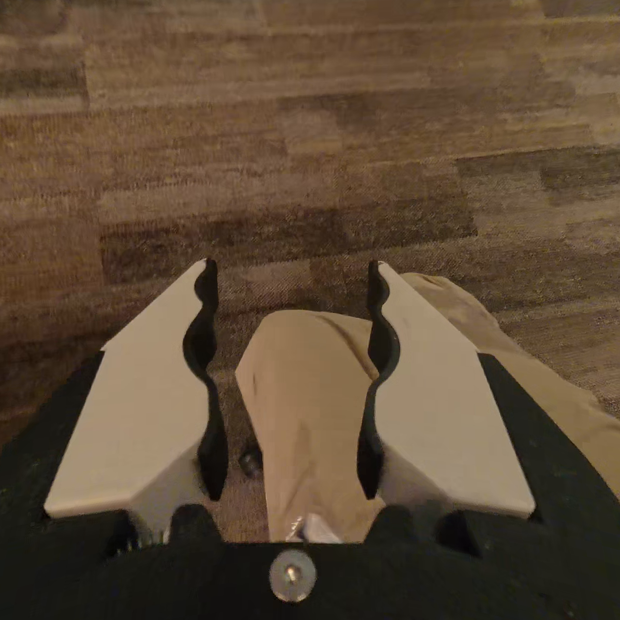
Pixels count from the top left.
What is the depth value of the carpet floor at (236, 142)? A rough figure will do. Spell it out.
One hundred eight centimetres

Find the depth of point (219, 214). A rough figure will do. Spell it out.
One hundred two centimetres

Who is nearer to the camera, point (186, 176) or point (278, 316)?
Point (278, 316)

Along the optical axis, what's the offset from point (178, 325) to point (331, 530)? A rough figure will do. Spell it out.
Seventeen centimetres

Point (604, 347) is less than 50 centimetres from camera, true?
No

